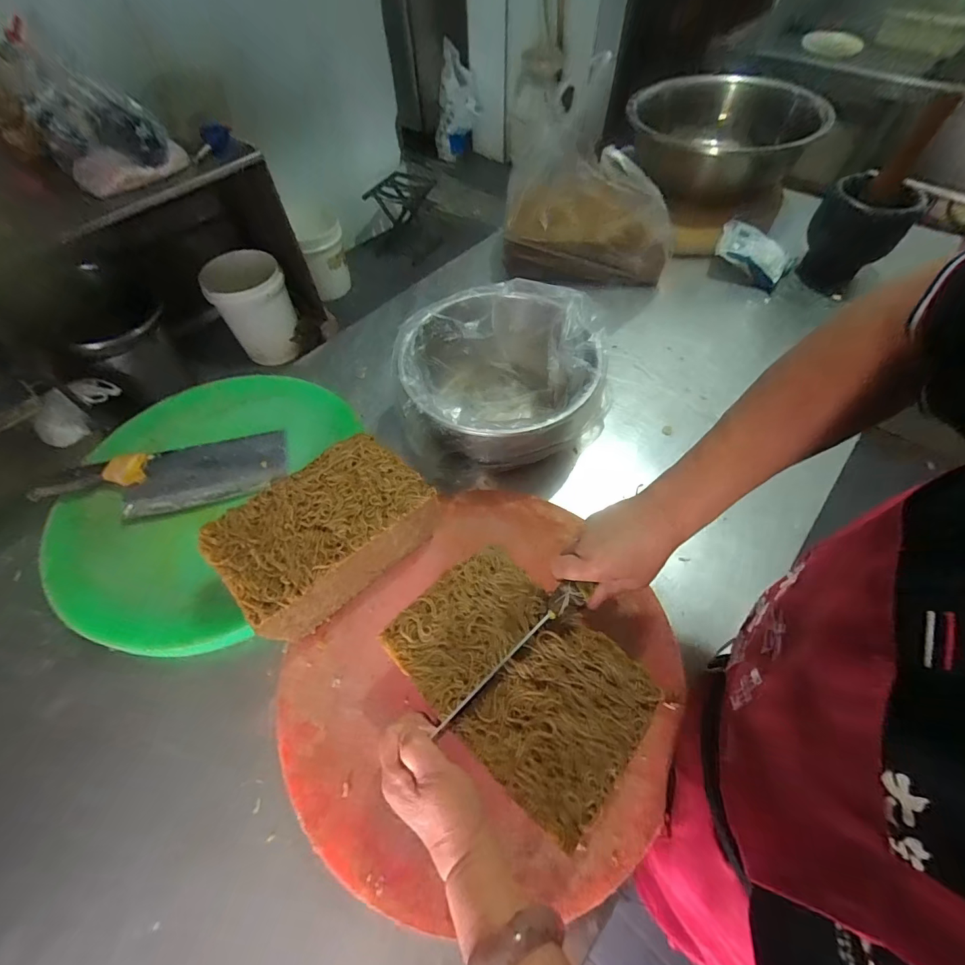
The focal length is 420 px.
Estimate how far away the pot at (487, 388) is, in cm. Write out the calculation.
Opposite edges: (392, 363), (607, 363)
Physical span ≈ 31.6 cm
Span in pixels = 607 - 392 = 215 px
Distance = focal length * physical span / span in pixels = 420 * 31.6 / 215 = 61.7 cm
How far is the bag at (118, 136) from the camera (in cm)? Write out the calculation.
Opposite edges: (53, 80), (148, 185)
Physical span ≈ 38.5 cm
Span in pixels = sqrt((148 - 53)^2 + (185 - 80)^2) = 142 px
Distance = focal length * physical span / span in pixels = 420 * 38.5 / 142 = 113.9 cm
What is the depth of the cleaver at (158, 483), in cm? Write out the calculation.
Opposite edges: (31, 500), (287, 453)
Physical span ≈ 35.9 cm
Span in pixels = sqrt((287 - 31)^2 + (500 - 453)^2) = 260 px
Distance = focal length * physical span / span in pixels = 420 * 35.9 / 260 = 58.0 cm
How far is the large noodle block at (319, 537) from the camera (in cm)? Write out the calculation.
Opposite edges: (233, 598), (417, 472)
Physical span ≈ 25.8 cm
Span in pixels = sqrt((417 - 233)^2 + (598 - 472)^2) = 223 px
Distance = focal length * physical span / span in pixels = 420 * 25.8 / 223 = 48.6 cm
